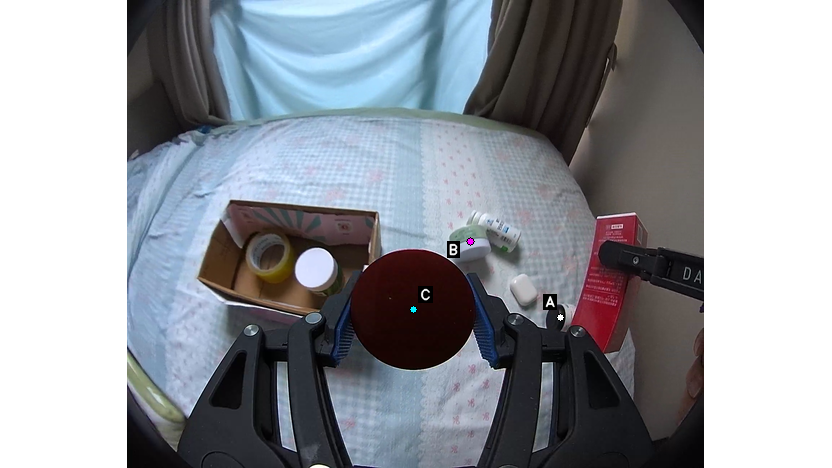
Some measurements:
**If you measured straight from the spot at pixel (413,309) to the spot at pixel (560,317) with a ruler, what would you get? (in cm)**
34.4

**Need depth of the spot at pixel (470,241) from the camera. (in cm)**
35.5

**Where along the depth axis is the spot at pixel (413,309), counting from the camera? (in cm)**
8.7

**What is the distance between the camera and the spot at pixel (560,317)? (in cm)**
29.1

